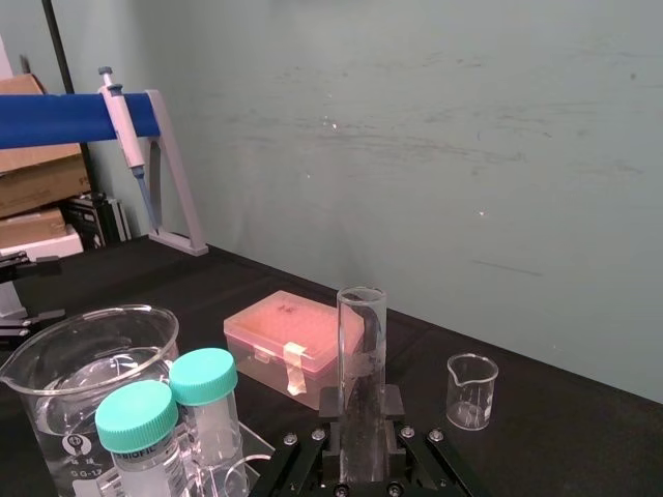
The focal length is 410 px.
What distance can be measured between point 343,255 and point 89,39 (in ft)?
4.136

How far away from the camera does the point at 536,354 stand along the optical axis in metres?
0.705

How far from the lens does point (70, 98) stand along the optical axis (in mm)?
575

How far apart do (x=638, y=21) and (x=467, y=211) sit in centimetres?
33.1

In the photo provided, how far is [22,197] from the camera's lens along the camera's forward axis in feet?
5.051

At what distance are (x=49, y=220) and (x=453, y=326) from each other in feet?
5.018

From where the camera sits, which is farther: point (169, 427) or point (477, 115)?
point (477, 115)

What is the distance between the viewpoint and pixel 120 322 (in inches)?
11.52

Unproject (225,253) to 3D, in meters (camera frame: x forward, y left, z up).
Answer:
(0.720, 0.194, 0.003)

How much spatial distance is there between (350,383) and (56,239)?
5.710 ft

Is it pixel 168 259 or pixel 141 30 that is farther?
pixel 141 30

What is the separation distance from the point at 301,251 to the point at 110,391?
818mm

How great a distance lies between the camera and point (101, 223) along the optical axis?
3.676ft

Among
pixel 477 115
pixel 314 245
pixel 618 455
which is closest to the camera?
pixel 618 455

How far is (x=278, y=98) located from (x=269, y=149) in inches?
4.86

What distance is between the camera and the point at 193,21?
1028mm

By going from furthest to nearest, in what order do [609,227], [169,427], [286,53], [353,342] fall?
[286,53], [609,227], [169,427], [353,342]

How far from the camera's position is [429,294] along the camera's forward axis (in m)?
0.816

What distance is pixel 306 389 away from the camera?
351 mm

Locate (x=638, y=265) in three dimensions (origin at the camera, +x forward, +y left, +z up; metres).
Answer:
(0.565, -0.424, -0.015)

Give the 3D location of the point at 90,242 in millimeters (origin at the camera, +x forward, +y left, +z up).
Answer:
(1643, 994, 50)

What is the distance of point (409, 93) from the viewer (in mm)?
711
